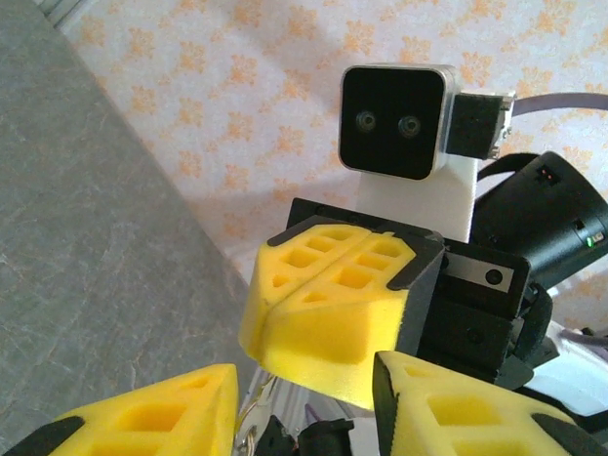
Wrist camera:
### depth from camera for the surface at x=455, y=275
(in mm) Tell me briefly.
The estimated depth of the surface at x=455, y=275 from the camera is 152 mm.

### how far the surface at x=400, y=53 from the surface at x=173, y=239
(in mm) Tell me briefly.
Between the surface at x=400, y=53 and the surface at x=173, y=239, the distance is 470 mm.

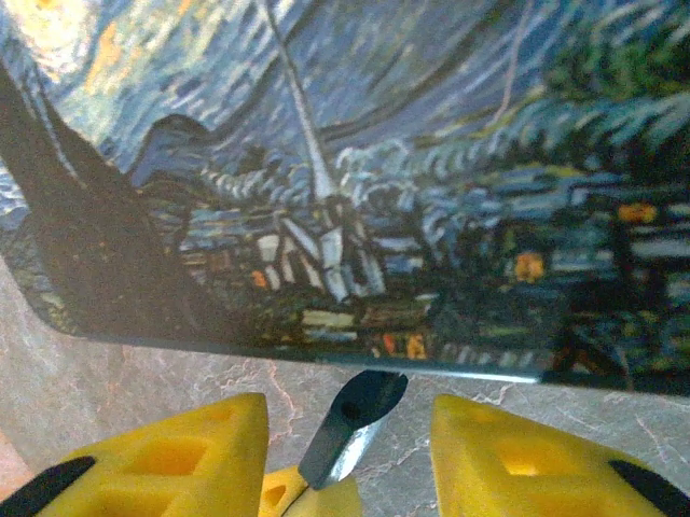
### depth from camera for the surface at x=128, y=73
(in mm) Tell me briefly.
The estimated depth of the surface at x=128, y=73 from the camera is 62 mm.

### how far the surface at x=344, y=350 from the surface at x=111, y=319
(in mm) Tell me briefly.
Between the surface at x=344, y=350 and the surface at x=111, y=319, the distance is 55 mm.

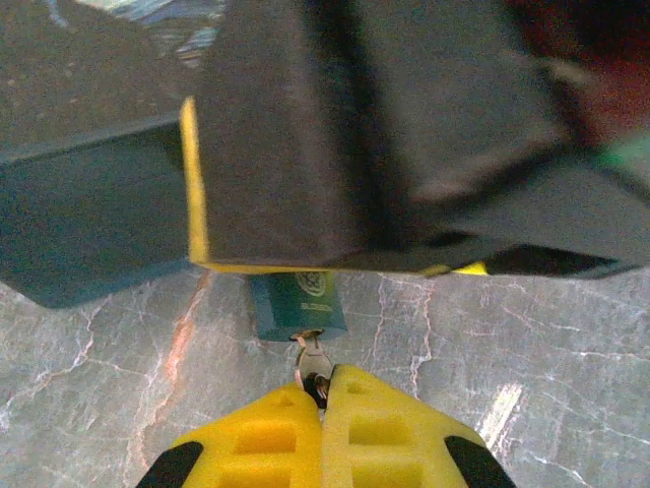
### depth from camera for the surface at x=24, y=265
(in mm) Tell me briefly.
The estimated depth of the surface at x=24, y=265 from the camera is 106 mm.

### how far the surface at x=128, y=148 from the surface at x=24, y=265
(in mm) Tell me briefly.
Between the surface at x=128, y=148 and the surface at x=24, y=265, the distance is 50 mm.

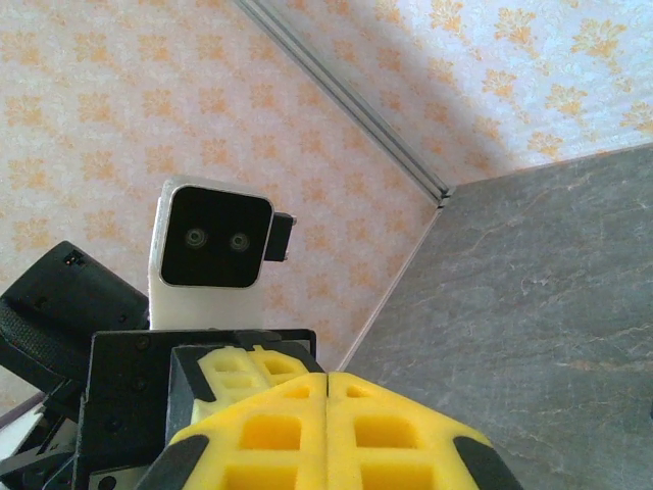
### depth from camera for the surface at x=598, y=401
(in mm) Tell me briefly.
The estimated depth of the surface at x=598, y=401 from the camera is 360 mm.

### how far the surface at x=388, y=211 from the surface at x=543, y=141
(in mm) Tell me briefly.
Between the surface at x=388, y=211 and the surface at x=543, y=141, the distance is 333 mm.

